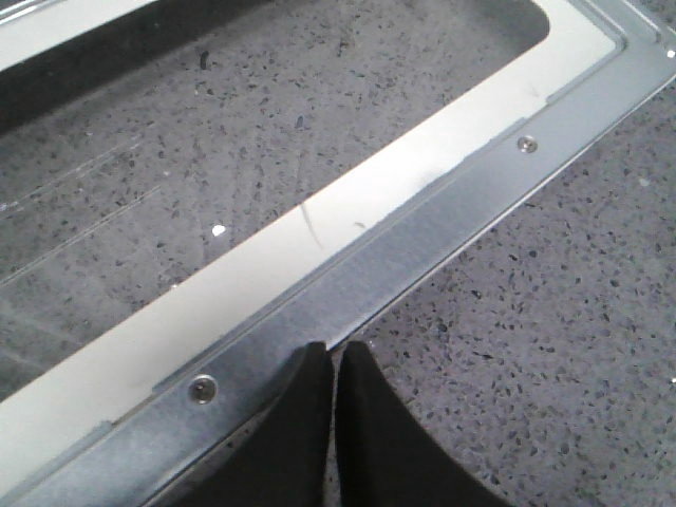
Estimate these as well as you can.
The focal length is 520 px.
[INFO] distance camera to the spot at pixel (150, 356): 11 cm
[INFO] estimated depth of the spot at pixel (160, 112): 17 cm
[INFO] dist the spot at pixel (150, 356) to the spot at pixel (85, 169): 8 cm
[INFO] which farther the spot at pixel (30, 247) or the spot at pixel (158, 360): the spot at pixel (30, 247)
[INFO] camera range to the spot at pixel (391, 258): 12 cm
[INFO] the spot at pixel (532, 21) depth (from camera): 18 cm
